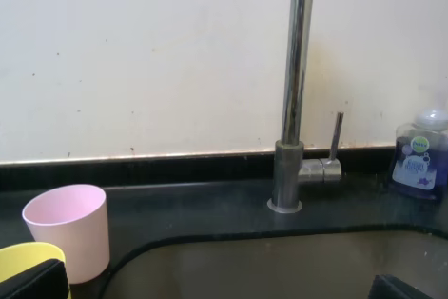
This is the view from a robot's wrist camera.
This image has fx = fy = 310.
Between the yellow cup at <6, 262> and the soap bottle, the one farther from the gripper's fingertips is the soap bottle.
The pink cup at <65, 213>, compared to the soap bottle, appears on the left side in the image.
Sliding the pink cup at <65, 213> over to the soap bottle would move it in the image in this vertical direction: up.
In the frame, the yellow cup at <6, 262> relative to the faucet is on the left.
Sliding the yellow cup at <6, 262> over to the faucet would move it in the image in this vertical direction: up.
